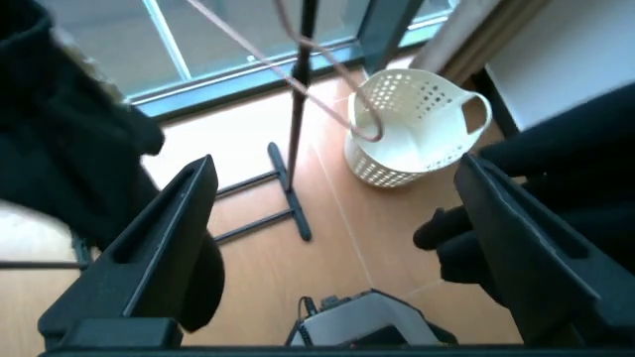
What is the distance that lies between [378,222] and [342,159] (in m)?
0.30

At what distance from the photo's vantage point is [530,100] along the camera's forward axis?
1354 millimetres

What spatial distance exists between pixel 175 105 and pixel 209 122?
0.15 m

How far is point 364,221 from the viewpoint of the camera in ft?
4.28

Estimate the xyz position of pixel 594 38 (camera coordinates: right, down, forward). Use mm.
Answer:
(933, -470, 1064)

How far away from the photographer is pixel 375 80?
45.86 inches

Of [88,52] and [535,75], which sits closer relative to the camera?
[88,52]

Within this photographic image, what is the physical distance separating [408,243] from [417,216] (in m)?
0.12

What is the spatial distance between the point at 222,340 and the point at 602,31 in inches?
64.90

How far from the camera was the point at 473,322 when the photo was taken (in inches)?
49.14

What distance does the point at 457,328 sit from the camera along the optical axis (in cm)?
123.2

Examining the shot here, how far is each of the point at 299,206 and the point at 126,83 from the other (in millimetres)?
837

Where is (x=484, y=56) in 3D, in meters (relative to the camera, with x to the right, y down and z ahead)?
(0.668, -0.485, 1.261)

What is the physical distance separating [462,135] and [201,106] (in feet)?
3.37

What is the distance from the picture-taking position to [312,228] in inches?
50.12

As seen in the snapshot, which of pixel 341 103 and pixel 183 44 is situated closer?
pixel 183 44

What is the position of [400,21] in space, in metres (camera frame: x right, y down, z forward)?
(0.310, -0.575, 1.167)

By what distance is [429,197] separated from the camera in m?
1.37

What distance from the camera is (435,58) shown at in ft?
4.29

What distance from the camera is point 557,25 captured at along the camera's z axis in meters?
1.17

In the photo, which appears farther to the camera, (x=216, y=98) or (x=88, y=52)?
(x=216, y=98)
